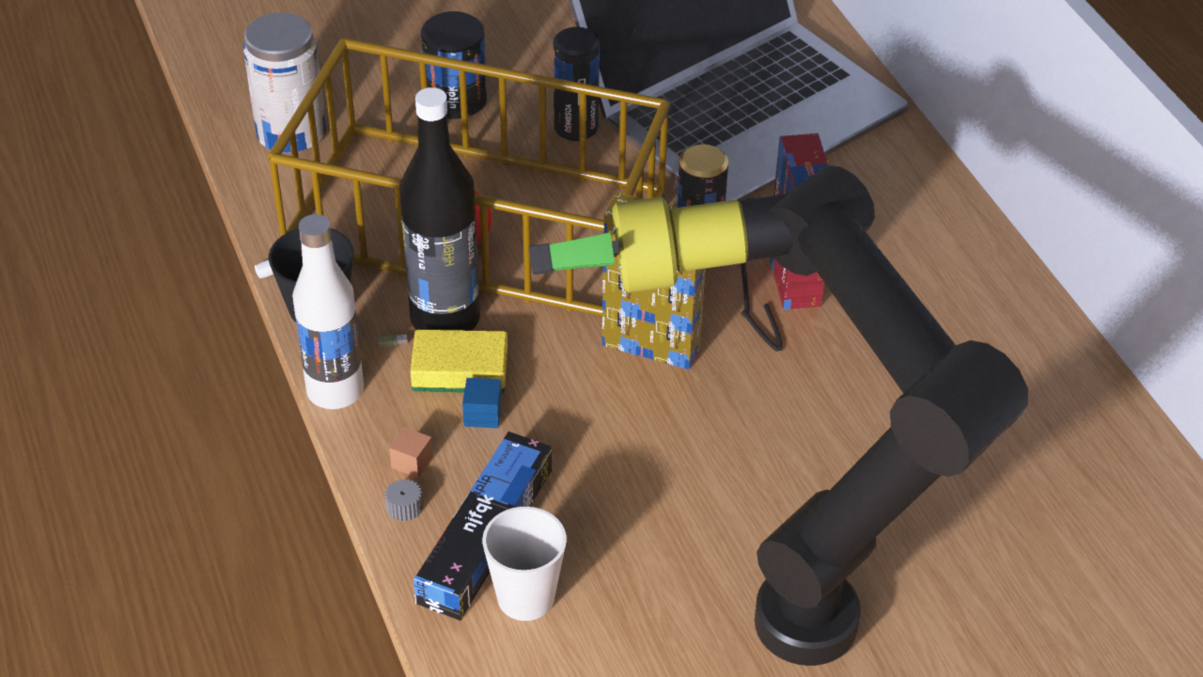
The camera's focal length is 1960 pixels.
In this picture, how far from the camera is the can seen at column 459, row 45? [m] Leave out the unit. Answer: 2.28
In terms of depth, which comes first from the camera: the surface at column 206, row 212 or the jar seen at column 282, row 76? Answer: jar seen at column 282, row 76
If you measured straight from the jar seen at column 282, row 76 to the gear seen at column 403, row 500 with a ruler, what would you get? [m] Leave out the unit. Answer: 0.57
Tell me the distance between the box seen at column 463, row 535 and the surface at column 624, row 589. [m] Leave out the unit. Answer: 0.16
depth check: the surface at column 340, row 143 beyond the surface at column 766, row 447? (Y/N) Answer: Y
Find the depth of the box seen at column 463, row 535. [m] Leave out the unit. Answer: 1.87
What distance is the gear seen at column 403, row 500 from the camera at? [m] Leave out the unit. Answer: 1.92
